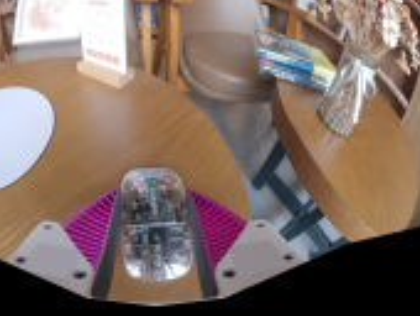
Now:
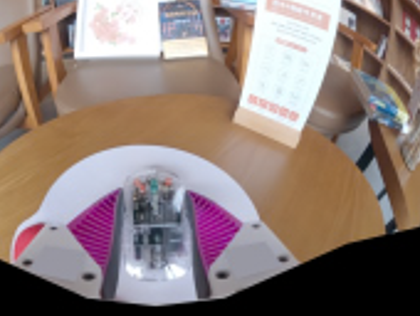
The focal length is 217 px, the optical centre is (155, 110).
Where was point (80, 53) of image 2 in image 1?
[18, 39]
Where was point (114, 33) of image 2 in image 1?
[46, 21]
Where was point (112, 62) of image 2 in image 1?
[41, 45]
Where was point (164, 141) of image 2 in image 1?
[25, 86]
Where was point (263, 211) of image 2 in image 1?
[61, 126]
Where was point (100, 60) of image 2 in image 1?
[33, 44]
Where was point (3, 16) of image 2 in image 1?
out of view
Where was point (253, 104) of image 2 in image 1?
[91, 56]
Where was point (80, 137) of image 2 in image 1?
out of view
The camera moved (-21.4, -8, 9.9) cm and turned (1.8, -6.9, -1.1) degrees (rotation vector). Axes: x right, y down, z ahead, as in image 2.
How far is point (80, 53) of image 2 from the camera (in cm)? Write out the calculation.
In image 1: (18, 39)
Lens distortion: too large to triangulate
Depth by eye ≈ 71.6 cm
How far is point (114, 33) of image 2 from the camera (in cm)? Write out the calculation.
In image 1: (46, 21)
Lens distortion: too large to triangulate
Depth by eye ≈ 73.0 cm
